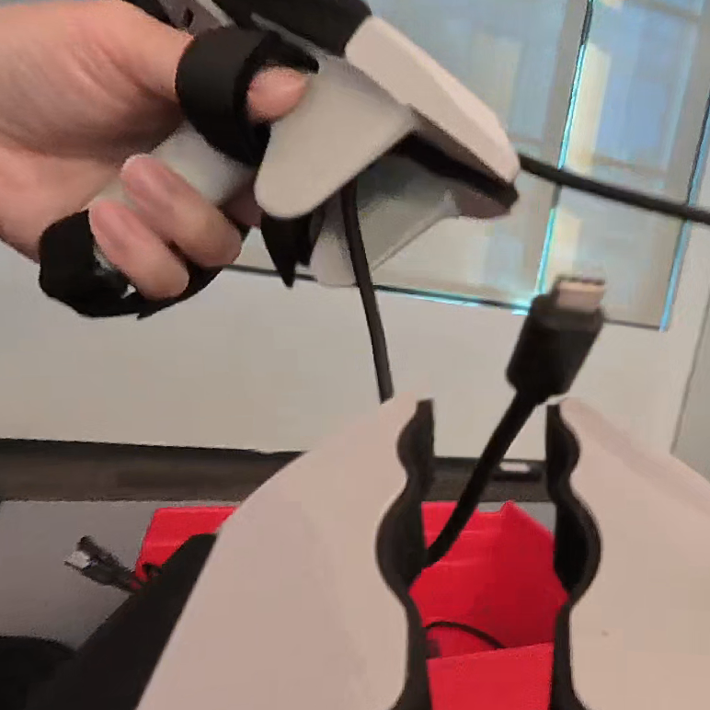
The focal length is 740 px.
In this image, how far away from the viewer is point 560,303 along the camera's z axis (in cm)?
11.5

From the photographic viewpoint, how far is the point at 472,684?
38.1 centimetres

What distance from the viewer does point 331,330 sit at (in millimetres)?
3091

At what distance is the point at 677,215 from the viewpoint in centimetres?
24.5

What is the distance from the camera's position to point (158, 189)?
24.5 cm

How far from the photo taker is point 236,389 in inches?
120.10

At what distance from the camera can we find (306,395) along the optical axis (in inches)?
122.59

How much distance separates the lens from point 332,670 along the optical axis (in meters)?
0.074
